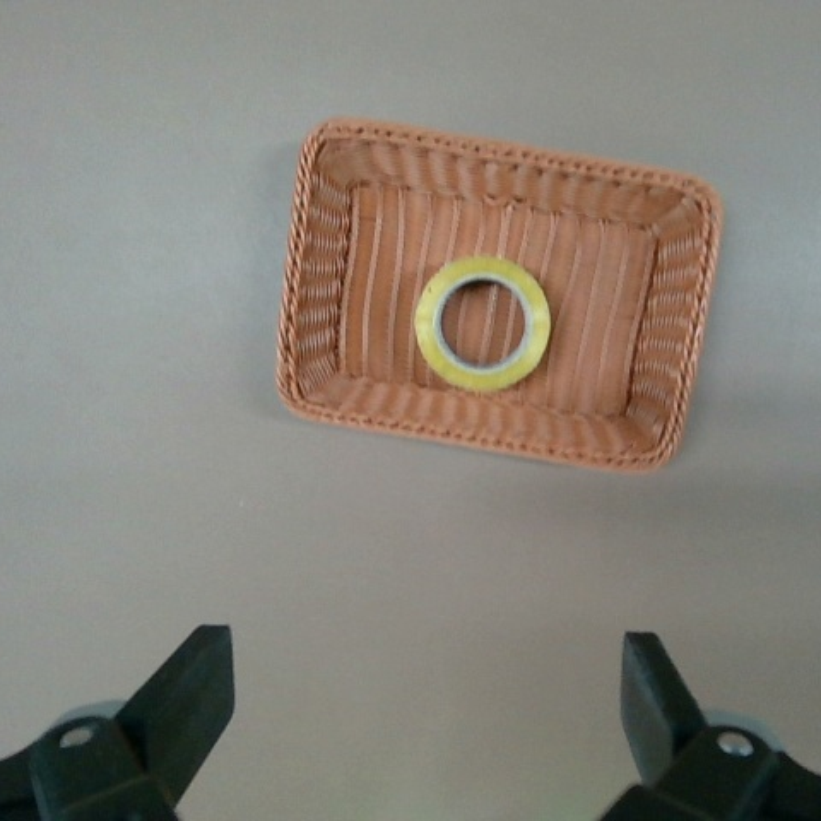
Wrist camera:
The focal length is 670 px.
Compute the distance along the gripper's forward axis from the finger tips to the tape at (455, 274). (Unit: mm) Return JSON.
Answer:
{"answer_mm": 408}
